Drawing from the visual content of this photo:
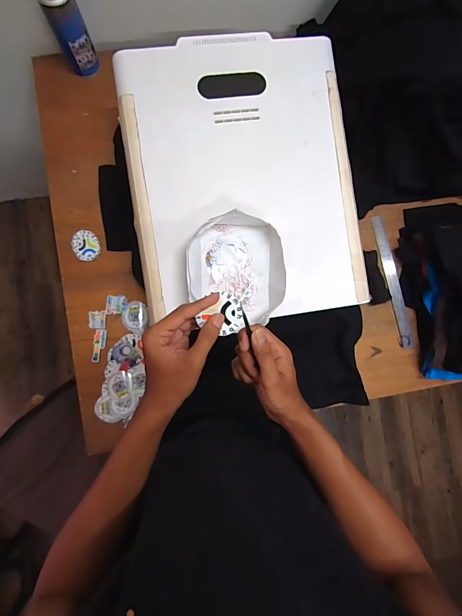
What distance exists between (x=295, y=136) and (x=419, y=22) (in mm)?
250

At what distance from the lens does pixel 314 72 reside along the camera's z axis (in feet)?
1.878

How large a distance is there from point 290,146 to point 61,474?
1.012 metres

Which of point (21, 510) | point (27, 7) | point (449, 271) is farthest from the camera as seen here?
point (21, 510)

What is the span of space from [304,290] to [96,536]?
452 millimetres

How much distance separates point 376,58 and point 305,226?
34.3 centimetres

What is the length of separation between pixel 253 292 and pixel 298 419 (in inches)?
9.25

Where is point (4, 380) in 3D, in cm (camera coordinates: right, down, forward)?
(-103.7, 33.1, 142.5)

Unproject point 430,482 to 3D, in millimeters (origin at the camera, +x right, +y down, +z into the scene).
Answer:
(1007, 876, 1563)

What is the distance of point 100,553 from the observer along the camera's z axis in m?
0.338

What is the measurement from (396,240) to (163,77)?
0.612 m

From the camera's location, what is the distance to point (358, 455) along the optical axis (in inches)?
60.39

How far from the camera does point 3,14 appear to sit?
702 mm

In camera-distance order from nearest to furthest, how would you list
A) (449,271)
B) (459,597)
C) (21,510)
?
(449,271), (21,510), (459,597)

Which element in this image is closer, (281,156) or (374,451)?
(281,156)

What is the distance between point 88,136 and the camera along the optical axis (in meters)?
0.717

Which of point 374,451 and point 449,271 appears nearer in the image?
point 449,271

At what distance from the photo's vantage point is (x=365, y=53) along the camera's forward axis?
58.8 cm

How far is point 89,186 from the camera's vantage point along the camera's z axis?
2.336 feet

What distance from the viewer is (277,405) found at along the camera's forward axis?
0.377m

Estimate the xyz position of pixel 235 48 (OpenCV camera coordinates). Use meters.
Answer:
(0.009, -0.476, 0.568)

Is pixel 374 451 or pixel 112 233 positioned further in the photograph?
pixel 374 451

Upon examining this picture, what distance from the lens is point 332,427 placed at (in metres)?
1.521
